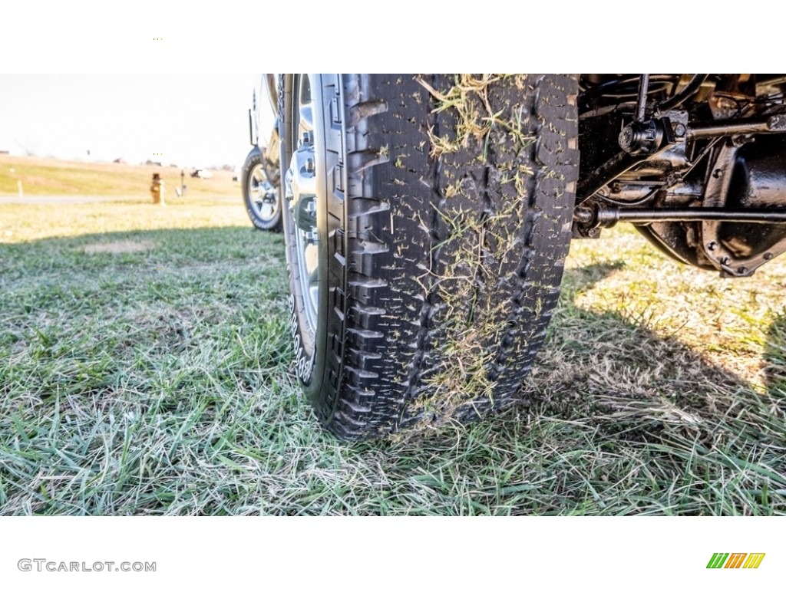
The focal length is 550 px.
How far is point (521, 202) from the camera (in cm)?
54.0
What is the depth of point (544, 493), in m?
0.620
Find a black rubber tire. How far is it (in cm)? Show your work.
Position in the image: (430, 243)
Edge pixels: (383, 435), (470, 80)
Span in the image = sqrt((470 - 383)**2 + (435 - 80)**2) = 366 px
Physical span ~ 35.9 cm
Depth = focal length * physical span / span in the image = 550 * 35.9 / 366 = 53.9 cm
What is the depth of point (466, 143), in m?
0.507
